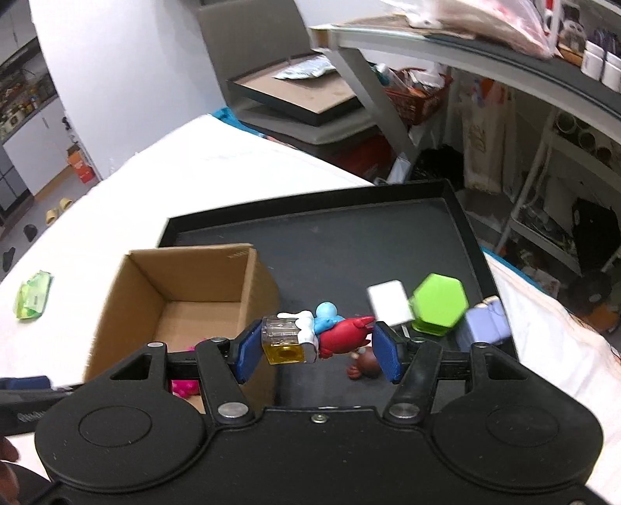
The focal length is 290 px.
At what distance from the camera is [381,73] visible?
1.484 ft

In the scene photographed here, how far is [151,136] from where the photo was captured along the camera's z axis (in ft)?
4.38

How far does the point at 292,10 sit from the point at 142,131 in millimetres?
1018

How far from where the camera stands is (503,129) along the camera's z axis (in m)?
0.45

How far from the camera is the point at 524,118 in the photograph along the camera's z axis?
47.1cm

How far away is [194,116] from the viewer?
4.764 ft

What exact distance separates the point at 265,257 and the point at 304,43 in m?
0.86

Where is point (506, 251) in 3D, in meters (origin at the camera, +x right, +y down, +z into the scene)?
(0.565, -0.005, 0.705)

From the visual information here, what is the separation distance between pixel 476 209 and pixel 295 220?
69.6 centimetres

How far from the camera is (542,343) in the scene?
0.22 metres

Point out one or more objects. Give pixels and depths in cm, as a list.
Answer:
- cardboard box (194,284): 28.5 cm
- figurine (321,327): 12.5 cm

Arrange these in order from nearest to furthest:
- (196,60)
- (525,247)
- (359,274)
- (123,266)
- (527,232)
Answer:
(123,266) → (359,274) → (527,232) → (525,247) → (196,60)

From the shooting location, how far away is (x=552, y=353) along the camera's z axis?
0.680 ft

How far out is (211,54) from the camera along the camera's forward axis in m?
0.66

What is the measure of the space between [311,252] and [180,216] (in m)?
0.19

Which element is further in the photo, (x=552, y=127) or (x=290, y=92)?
(x=290, y=92)

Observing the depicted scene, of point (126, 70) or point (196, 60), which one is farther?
point (196, 60)

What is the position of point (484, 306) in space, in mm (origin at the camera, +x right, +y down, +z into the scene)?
(157, 49, 227)
